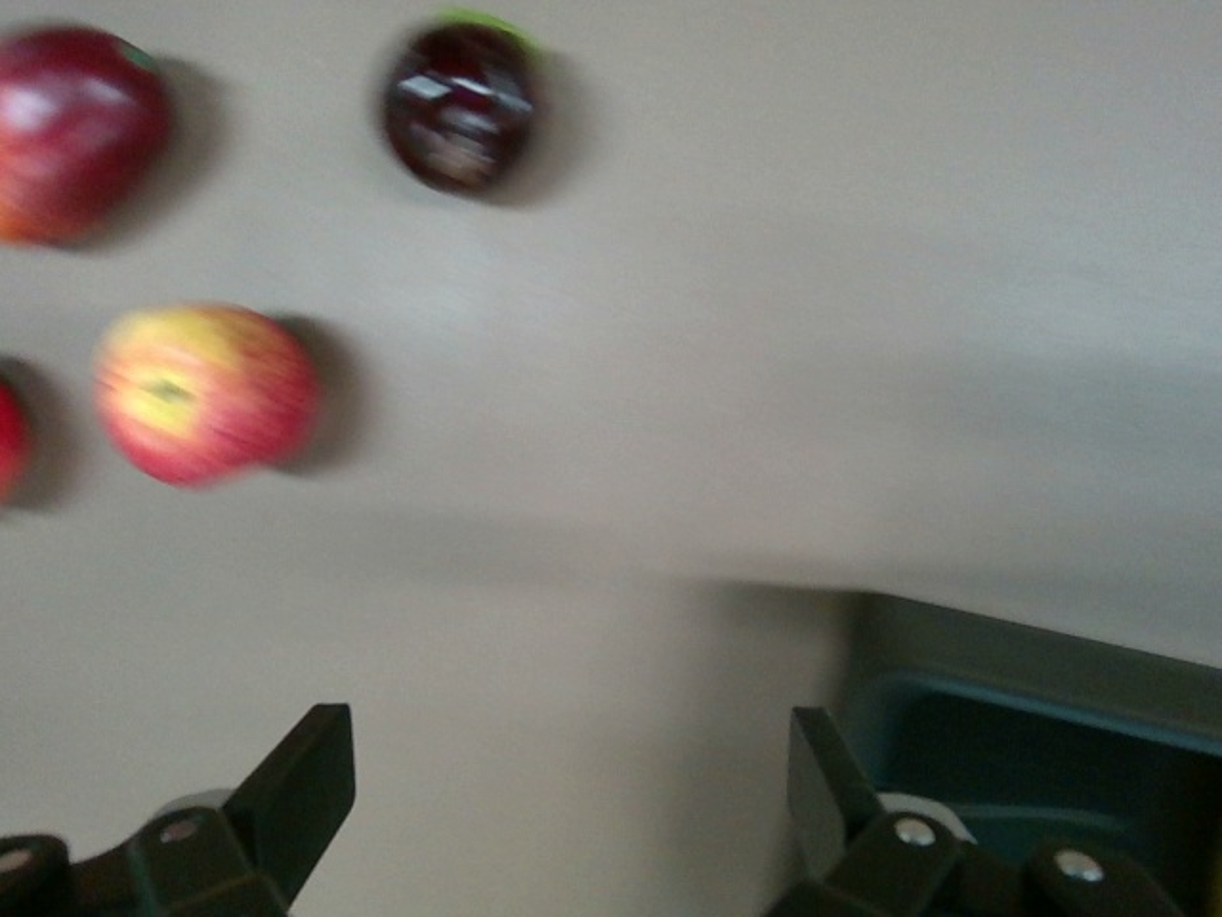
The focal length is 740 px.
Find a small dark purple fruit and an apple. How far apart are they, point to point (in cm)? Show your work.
Small dark purple fruit: at (461, 100), depth: about 25.5 cm
Apple: at (205, 390), depth: about 27.9 cm
Gap in the image plane: about 14.2 cm
Depth gap = 27.9 - 25.5 = 2.4 cm
Straight-line distance = sqrt(gap in the image plane^2 + depth gap^2) = sqrt(14.2^2 + 2.4^2) = 14.4 cm
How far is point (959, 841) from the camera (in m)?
0.103
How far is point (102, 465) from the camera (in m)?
0.365
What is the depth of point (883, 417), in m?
0.296
